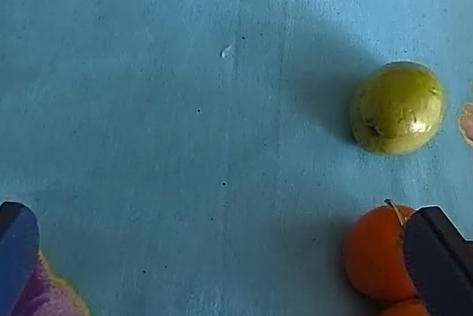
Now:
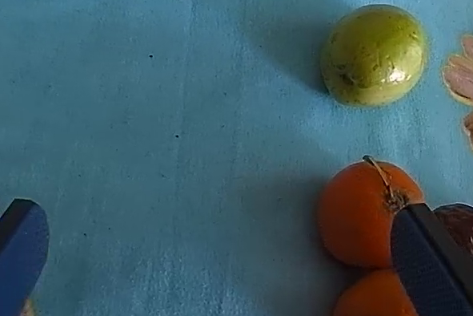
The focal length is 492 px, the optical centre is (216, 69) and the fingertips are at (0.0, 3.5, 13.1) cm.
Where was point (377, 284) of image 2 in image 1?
[400, 313]
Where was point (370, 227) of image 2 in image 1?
[392, 263]
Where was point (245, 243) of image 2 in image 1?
[284, 278]
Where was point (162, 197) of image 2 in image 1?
[211, 238]
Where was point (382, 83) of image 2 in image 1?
[405, 134]
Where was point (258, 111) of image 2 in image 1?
[294, 160]
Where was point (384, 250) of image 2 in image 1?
[405, 283]
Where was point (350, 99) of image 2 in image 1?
[376, 148]
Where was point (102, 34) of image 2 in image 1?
[153, 89]
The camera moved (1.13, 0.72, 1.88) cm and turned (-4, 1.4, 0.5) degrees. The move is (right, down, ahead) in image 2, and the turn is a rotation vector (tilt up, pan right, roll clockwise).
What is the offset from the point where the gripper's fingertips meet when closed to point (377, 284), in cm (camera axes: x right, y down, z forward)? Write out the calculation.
Same point in image 1: (400, 313)
Lens distortion: too large to triangulate
Depth by eye ≈ 13.0 cm
Right of the camera ≈ 4.7 cm
Down from the camera ≈ 6.3 cm
From the fingertips = (right, down, depth) - fingertips = (4.7, 6.3, 13.0) - (0.0, 3.5, 13.1) = (4.7, 2.8, -0.1) cm
Between the fingers? no
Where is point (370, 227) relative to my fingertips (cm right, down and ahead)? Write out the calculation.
Same point in image 1: (392, 263)
Lens distortion: too large to triangulate
Depth by eye ≈ 13.5 cm
Right of the camera ≈ 4.5 cm
Down from the camera ≈ 4.6 cm
From the fingertips = (right, down, depth) - fingertips = (4.5, 4.6, 13.5) - (0.0, 3.5, 13.1) = (4.5, 1.1, 0.4) cm
Between the fingers? maybe
